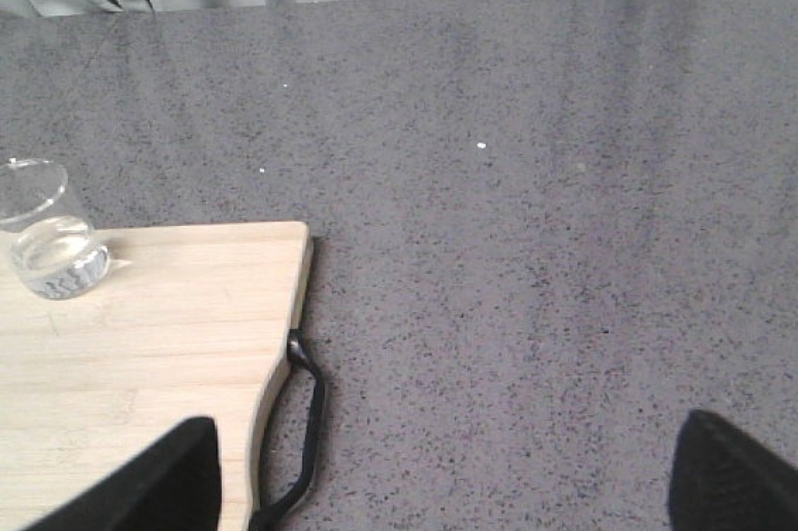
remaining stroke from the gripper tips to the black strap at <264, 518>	5 inches
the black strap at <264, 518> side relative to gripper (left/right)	left
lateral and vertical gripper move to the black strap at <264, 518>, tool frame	3 inches left, 5 inches down
